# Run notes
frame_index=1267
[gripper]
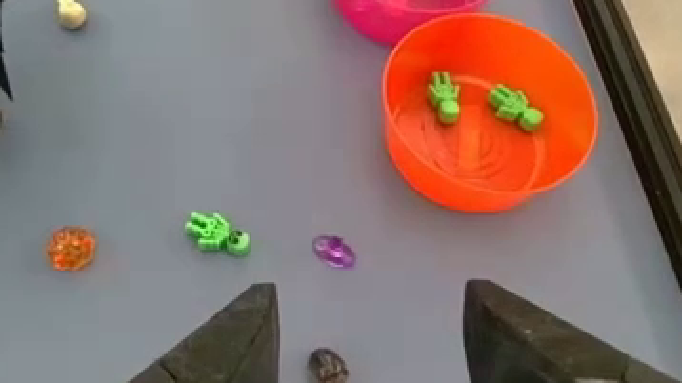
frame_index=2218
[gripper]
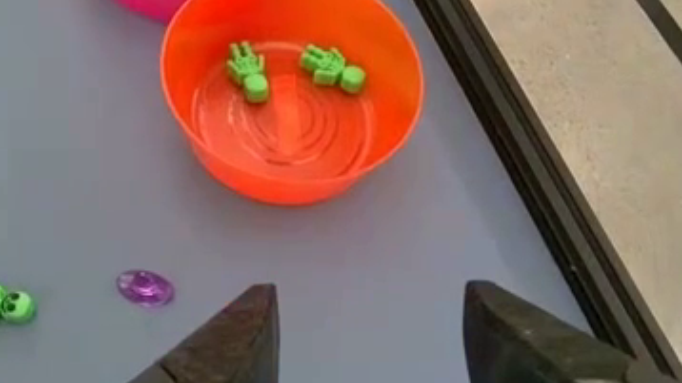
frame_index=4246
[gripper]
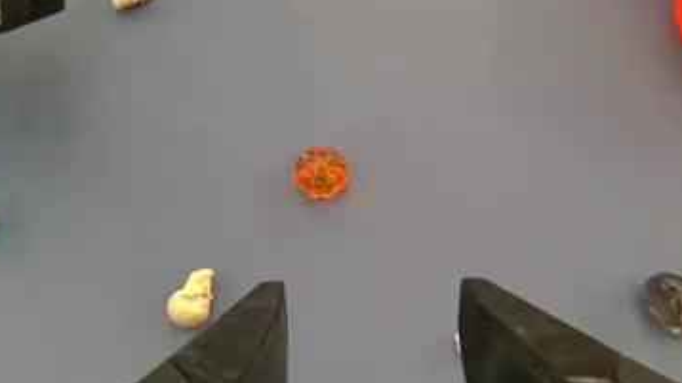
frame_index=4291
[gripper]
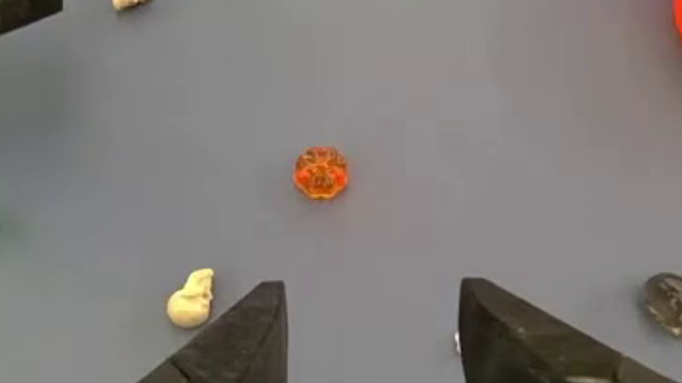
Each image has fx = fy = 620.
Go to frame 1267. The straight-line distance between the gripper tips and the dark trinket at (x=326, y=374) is 19.6 cm.
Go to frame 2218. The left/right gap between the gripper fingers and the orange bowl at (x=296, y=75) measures 1.9 cm to the left.
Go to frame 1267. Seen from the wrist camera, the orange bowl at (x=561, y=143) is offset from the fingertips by 13.3 cm to the right.
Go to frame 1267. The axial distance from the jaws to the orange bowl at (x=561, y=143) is 25.2 cm.
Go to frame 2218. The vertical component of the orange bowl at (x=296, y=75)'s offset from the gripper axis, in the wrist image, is 0.9 cm up.
